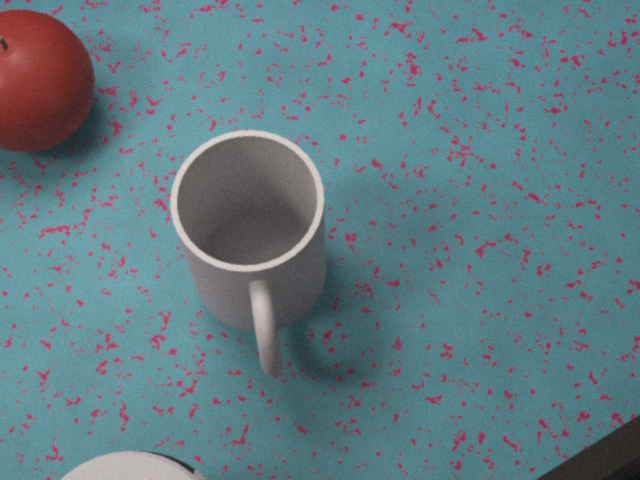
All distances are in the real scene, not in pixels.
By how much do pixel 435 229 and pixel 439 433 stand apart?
0.112m

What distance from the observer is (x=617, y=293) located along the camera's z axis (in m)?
0.634

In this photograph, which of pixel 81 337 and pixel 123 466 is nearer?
pixel 123 466

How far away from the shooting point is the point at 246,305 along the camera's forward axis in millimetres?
588

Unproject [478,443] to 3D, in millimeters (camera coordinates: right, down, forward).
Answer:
(80, 103, 606)

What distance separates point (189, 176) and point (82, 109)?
10.3 cm

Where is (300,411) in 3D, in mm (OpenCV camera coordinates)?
(-10, 88, 614)

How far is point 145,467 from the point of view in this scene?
0.505 m

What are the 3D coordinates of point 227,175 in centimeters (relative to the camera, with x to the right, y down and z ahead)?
(-4.7, -3.2, 60.1)

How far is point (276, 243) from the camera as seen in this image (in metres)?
0.643

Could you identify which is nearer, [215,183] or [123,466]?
[123,466]

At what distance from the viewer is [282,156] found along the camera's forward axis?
57.8cm

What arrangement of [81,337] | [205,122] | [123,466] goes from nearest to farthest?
[123,466] < [81,337] < [205,122]

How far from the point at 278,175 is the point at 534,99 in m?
0.167

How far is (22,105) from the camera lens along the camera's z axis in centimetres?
61.3

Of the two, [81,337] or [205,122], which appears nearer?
[81,337]

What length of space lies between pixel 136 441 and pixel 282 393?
7.8 cm

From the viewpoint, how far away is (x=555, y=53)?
687 mm

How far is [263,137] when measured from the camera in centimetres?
56.6

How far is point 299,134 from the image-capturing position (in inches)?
26.41

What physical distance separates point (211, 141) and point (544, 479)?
23.1 centimetres

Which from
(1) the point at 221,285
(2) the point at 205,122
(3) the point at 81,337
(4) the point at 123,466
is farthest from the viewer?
(2) the point at 205,122
